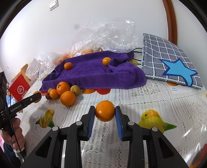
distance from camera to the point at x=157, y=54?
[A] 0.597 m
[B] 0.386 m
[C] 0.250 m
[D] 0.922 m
[C]
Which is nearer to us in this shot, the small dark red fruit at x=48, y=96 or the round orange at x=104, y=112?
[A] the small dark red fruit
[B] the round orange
[B]
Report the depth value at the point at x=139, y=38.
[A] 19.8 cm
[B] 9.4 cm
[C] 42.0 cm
[C]
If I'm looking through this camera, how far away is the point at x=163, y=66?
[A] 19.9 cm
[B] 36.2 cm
[A]
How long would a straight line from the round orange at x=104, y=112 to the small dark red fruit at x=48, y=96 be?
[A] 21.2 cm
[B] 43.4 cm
[A]
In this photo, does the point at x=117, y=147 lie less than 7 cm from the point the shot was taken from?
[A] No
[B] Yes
[A]
